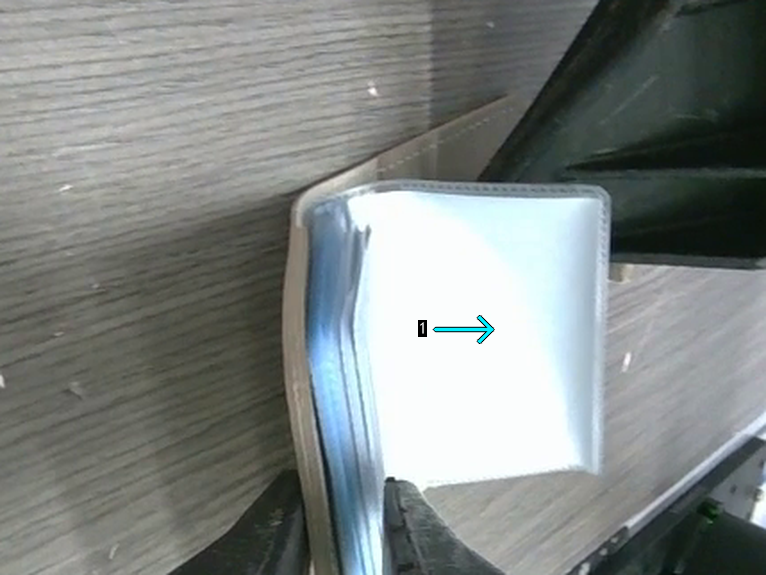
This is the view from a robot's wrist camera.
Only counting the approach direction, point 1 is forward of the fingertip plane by 1.6 in.
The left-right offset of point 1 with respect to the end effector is 1.3 in right.
